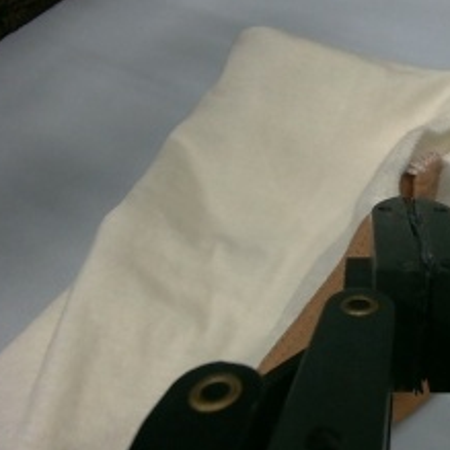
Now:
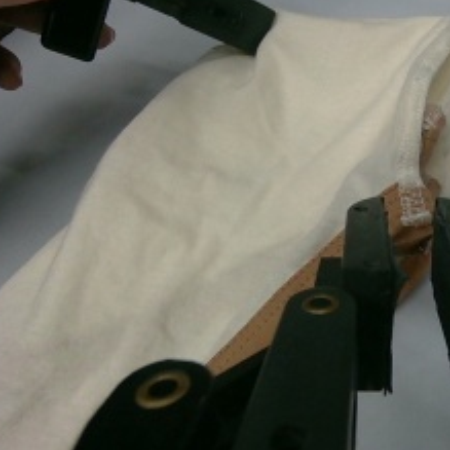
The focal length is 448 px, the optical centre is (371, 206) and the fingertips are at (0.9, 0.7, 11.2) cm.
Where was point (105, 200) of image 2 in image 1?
[105, 275]
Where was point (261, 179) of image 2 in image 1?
[275, 248]
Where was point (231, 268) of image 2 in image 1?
[246, 353]
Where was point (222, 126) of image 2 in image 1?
[229, 187]
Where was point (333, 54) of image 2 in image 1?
[354, 102]
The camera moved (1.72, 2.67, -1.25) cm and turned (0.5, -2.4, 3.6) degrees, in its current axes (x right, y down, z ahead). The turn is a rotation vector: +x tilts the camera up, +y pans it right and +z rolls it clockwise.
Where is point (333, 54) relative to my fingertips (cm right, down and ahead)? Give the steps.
Match in image 1: (354, 102)
Lens distortion: small
Corrected for the turn = (354, 102) rotated by (-0.5, 2.4, -3.6) degrees = (366, 107)
Shift in y = 107 - 54 = 53 px
Pixels from centre = 107 - 206 = -99 px
Depth = (focal length × move down - pixels from centre × move ahead) / shift = (448 × 2.67 - (-99) × (-1.25)) / 53 = (1196.16 - 123.75) / 53 = 1072.41 / 53 = 20.2 cm
Right of the camera = (x - centre x) × depth / focal length = (333 - 371) × 20.2 / 448 = -1.7 cm
Down from the camera = (y - centre y) × depth / focal length = (54 - 206) × 20.2 / 448 = -6.9 cm
Offset = (right, down, depth) - fingertips = (-1.7, -6.9, 20.2) - (0.9, 0.7, 11.2) = (-2.6, -7.6, 9.0) cm
Would the fingertips close on that exact spot? no
